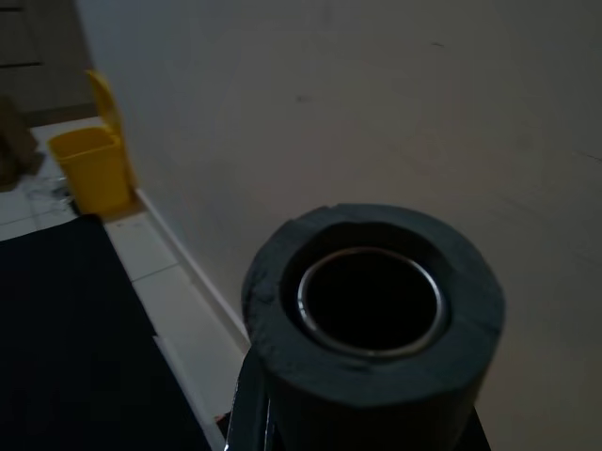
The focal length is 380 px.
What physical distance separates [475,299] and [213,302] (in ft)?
3.248

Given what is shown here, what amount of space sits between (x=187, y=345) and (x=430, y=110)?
84.7 centimetres

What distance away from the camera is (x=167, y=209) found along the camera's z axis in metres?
1.106

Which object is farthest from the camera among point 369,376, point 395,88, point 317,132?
point 317,132

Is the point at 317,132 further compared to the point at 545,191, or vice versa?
the point at 317,132

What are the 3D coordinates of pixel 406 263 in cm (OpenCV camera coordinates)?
(1.9, 0.7, 6.8)

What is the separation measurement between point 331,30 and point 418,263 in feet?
1.179

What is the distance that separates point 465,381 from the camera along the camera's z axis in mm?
60

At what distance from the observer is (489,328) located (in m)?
0.065

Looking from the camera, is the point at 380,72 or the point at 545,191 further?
the point at 380,72

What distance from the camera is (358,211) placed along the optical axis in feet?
0.230

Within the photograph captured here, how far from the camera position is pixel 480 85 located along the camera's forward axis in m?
0.276

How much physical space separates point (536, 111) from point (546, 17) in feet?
0.181

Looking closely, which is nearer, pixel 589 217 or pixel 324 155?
pixel 589 217

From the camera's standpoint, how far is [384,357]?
63mm

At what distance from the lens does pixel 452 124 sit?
304 millimetres

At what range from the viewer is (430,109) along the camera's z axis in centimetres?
31.5

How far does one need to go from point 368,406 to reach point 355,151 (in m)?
0.360

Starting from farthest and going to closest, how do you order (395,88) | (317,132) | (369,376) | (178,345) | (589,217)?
1. (178,345)
2. (317,132)
3. (395,88)
4. (589,217)
5. (369,376)

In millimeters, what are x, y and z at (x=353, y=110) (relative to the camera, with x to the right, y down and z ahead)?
(53, -112, 385)

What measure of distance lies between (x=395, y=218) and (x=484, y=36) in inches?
10.08

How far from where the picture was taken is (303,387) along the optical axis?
2.40 inches

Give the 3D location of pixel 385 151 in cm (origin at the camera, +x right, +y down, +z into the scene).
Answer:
(8.2, -6.8, 37.0)
